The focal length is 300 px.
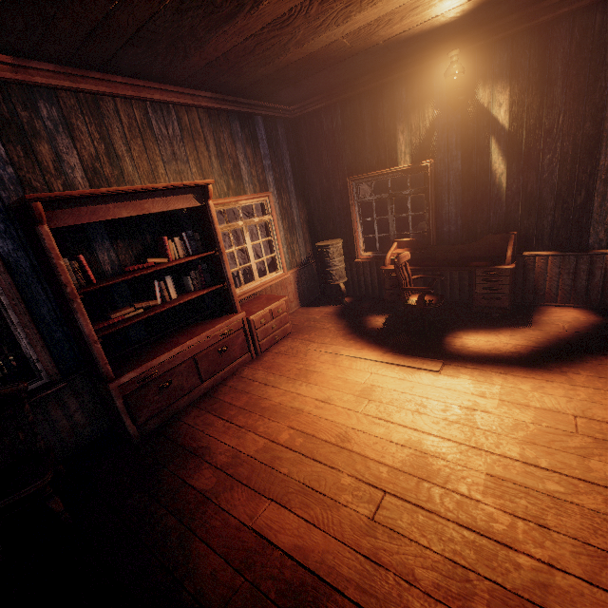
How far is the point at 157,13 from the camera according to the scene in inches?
104

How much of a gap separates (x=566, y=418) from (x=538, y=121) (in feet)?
12.7

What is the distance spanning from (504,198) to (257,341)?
174 inches

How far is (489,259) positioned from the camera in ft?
15.5

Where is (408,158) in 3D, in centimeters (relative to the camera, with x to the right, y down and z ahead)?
(178, -250, 521)

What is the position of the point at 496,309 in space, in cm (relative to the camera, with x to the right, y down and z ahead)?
(291, 8, 461)

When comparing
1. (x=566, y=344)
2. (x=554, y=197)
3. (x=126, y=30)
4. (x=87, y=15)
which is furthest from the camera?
(x=554, y=197)

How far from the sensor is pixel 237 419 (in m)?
3.52

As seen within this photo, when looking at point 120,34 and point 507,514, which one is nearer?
point 507,514

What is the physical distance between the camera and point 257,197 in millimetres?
5465

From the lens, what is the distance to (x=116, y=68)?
3.40 meters

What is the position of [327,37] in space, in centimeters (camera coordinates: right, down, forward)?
(27, -313, 357)

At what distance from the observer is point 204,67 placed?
375cm

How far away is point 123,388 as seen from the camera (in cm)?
331

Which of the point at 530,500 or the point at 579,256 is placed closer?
the point at 530,500

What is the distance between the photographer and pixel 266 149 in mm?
5672

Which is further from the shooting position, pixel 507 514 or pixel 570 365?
pixel 570 365

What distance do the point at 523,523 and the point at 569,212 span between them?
13.9 ft

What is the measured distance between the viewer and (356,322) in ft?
17.9

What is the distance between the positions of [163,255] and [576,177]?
5650 mm

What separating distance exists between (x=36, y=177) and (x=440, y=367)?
491 cm

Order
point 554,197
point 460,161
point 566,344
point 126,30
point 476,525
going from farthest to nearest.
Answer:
1. point 460,161
2. point 554,197
3. point 566,344
4. point 126,30
5. point 476,525

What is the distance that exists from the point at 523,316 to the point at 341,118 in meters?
4.59
